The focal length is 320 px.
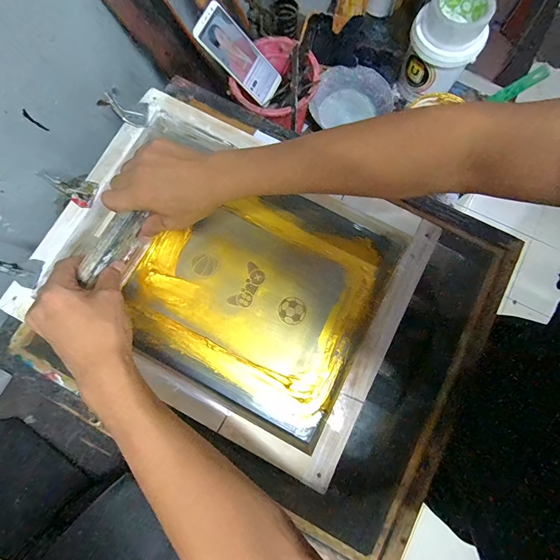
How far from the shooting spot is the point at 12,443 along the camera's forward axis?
2.120ft

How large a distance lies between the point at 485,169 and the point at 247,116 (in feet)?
1.233

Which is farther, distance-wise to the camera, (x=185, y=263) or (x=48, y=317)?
(x=185, y=263)

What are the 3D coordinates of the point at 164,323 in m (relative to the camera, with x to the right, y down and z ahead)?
(-0.158, 0.059, 0.435)

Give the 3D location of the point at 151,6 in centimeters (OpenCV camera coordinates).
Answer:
(-19.9, -42.7, 49.4)

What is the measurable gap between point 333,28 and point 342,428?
2.489ft

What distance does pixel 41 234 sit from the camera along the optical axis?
55.1 centimetres

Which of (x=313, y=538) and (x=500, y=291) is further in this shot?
(x=500, y=291)

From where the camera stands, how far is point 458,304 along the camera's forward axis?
0.451 metres

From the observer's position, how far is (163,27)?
517mm

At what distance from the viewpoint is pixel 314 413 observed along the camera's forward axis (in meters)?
0.409

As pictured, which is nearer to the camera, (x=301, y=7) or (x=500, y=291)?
(x=500, y=291)

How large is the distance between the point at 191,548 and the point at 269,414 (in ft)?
0.610

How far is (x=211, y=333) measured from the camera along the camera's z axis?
432mm

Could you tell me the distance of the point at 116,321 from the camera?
0.303 metres

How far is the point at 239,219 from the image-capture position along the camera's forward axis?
18.19 inches

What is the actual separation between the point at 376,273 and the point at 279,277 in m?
0.137

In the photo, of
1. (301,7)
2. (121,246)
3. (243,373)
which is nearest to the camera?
(121,246)

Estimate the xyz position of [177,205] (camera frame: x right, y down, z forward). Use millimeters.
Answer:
(-109, -80, 338)

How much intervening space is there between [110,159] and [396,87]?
1.914 feet

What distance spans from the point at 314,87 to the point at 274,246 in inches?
11.32

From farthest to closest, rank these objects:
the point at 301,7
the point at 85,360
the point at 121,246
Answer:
the point at 301,7, the point at 121,246, the point at 85,360

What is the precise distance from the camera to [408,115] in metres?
0.257
